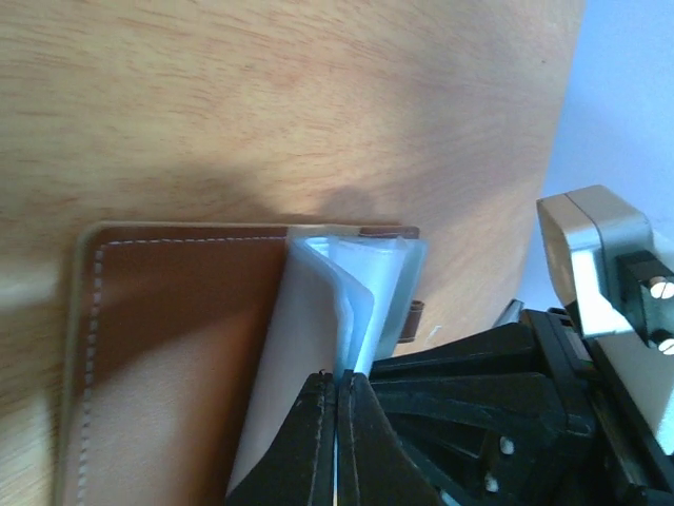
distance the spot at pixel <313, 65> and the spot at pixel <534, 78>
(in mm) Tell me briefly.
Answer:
roughly 316 mm
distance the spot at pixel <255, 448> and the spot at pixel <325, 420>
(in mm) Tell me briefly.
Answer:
roughly 67 mm
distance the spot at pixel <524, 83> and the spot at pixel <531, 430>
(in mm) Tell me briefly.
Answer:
roughly 297 mm
